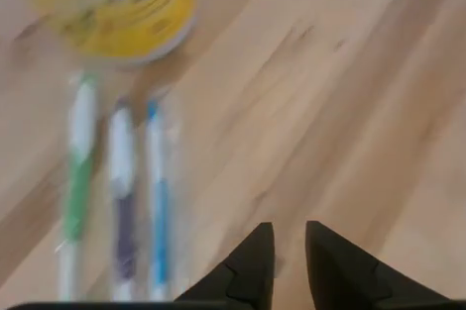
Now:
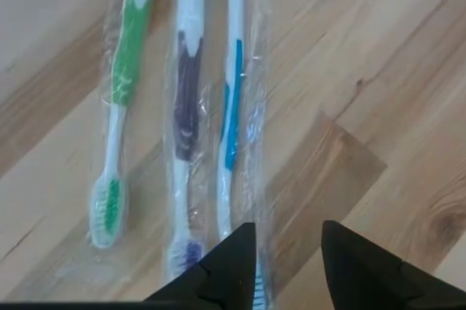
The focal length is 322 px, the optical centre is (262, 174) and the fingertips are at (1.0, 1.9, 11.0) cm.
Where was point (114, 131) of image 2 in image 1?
[69, 264]
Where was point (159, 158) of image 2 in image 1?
[104, 283]
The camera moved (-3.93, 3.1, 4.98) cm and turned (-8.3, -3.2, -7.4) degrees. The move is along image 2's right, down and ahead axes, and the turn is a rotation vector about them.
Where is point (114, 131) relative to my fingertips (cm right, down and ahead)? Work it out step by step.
Match in image 1: (69, 264)
Lens distortion: small
With the camera's turn undone = (69, 264) rotated by (8.3, 3.2, 7.4) degrees = (90, 191)
Shift in y = 191 − 131 = 60 px
Pixels from centre = 191 − 174 = 17 px
Depth = (focal length × move down − pixels from centre × move ahead) / shift = (322 × 3.1 − 17 × 4.98) / 60 = (998.2 − 84.66) / 60 = 913.54 / 60 = 15.2 cm
Right of the camera = (x − centre x) × depth / focal length = (114 − 262) × 15.2 / 322 = -7.0 cm
Down from the camera = (y − centre y) × depth / focal length = (131 − 174) × 15.2 / 322 = -2.0 cm
Offset = (right, down, depth) − fingertips = (-7.0, -2.0, 15.2) − (1.0, 1.9, 11.0) = (-8.0, -3.9, 4.2) cm
Would the fingertips close on that exact spot? no
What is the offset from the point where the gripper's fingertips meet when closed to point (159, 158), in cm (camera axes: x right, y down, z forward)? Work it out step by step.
Match in image 1: (104, 283)
Lens distortion: small
With the camera's turn undone = (104, 283) rotated by (8.3, 3.2, 7.4) degrees = (121, 213)
Shift in y = 213 − 158 = 55 px
Pixels from centre = 213 − 174 = 39 px
Depth = (focal length × move down − pixels from centre × move ahead) / shift = (322 × 3.1 − 39 × 4.98) / 55 = (998.2 − 194.22) / 55 = 803.98 / 55 = 14.6 cm
Right of the camera = (x − centre x) × depth / focal length = (159 − 262) × 14.6 / 322 = -4.7 cm
Down from the camera = (y − centre y) × depth / focal length = (158 − 174) × 14.6 / 322 = -0.7 cm
Offset = (right, down, depth) − fingertips = (-4.7, -0.7, 14.6) − (1.0, 1.9, 11.0) = (-5.7, -2.6, 3.6) cm
Would the fingertips close on that exact spot? no
